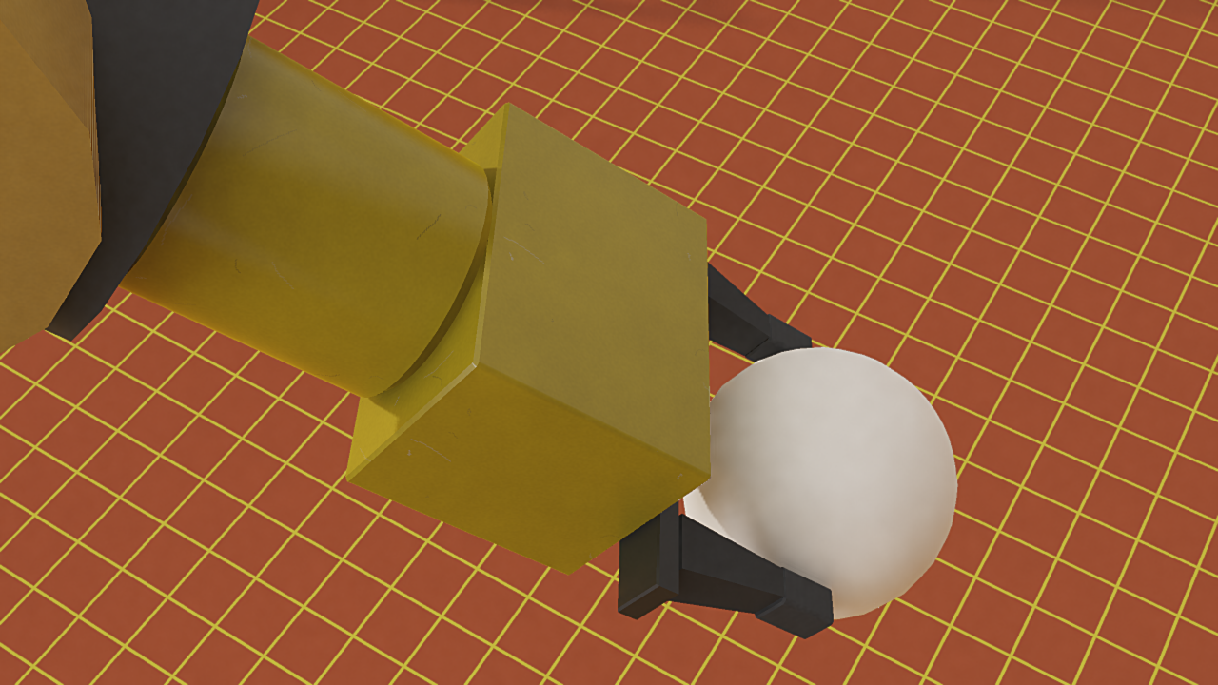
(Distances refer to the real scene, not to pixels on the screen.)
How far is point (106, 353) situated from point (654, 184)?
0.270 meters

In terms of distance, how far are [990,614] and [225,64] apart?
41.1 centimetres

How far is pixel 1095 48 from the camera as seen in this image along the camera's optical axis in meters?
0.759

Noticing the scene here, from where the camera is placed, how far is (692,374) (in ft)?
0.987

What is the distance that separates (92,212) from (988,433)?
1.503 feet

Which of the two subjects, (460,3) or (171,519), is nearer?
(171,519)

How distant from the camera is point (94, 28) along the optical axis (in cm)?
23.1

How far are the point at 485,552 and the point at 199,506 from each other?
0.404 feet

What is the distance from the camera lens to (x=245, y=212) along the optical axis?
0.842 feet

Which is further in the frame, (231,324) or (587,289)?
(587,289)

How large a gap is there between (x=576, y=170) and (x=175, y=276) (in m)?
0.092

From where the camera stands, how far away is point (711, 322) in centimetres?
35.9

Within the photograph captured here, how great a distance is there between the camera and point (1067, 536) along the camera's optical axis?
1.897 ft

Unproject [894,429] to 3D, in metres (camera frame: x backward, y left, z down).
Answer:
(-0.325, -0.065, 0.020)

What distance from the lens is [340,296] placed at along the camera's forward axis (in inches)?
10.55

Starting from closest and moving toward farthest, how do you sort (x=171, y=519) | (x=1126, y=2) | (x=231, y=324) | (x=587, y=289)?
(x=231, y=324)
(x=587, y=289)
(x=171, y=519)
(x=1126, y=2)

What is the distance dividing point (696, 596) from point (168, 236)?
0.133 meters

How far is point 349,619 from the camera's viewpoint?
56.1 cm

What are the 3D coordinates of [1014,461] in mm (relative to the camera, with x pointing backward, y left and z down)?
(-601, -171, 50)

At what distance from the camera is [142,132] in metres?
0.234

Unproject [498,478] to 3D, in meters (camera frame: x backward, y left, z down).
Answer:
(-0.289, 0.023, 0.028)

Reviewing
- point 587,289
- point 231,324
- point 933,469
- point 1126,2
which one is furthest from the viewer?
point 1126,2
